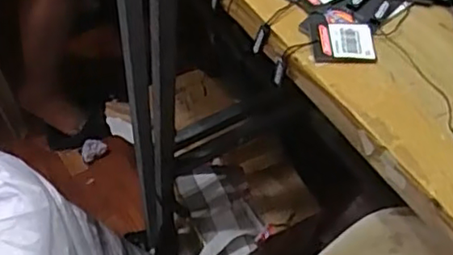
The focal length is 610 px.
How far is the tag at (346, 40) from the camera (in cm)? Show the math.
Opposite edges: (315, 41), (374, 43)
True span ≈ 4.8 cm
Span in pixels = √((374 - 315)² + (43 - 41)²) = 59 px
Distance = focal length × true span / span in pixels = 610 × 4.8 / 59 = 49.6 cm
